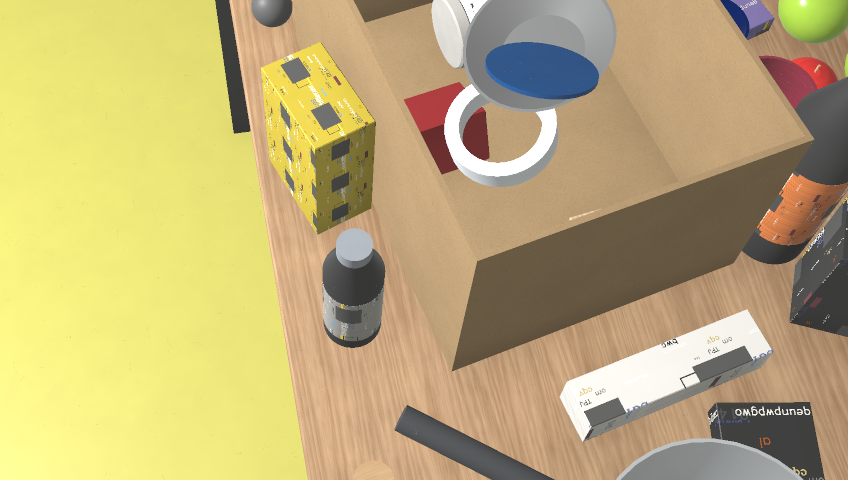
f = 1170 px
<question>Please report the distance between the lens and the box at column 319, row 136. [cm]</question>
<answer>99.6</answer>
<question>Please report the distance between the lens and the bottle at column 353, row 290. [cm]</question>
<answer>97.3</answer>
<question>Please report the distance between the lens and the coaster at column 542, row 70. [cm]</question>
<answer>101.5</answer>
<question>Please report the distance between the lens and the spot at column 170, row 335. [cm]</question>
<answer>198.7</answer>
